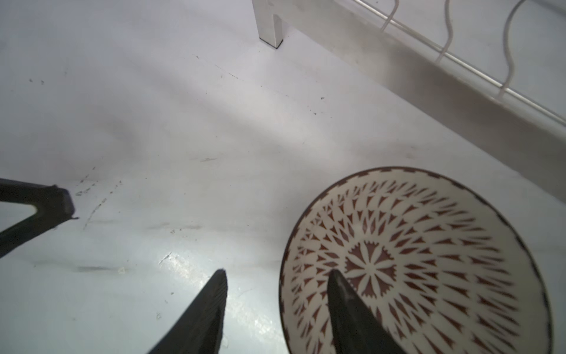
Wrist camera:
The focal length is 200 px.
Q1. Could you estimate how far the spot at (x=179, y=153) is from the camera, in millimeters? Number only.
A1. 170

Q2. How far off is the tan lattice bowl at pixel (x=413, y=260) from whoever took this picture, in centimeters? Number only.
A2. 12.9

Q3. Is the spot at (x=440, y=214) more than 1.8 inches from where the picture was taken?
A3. Yep

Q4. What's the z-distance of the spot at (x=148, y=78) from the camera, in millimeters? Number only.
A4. 183

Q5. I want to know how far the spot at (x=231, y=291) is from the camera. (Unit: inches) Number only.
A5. 5.9

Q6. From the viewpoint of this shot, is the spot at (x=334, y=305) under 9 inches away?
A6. Yep

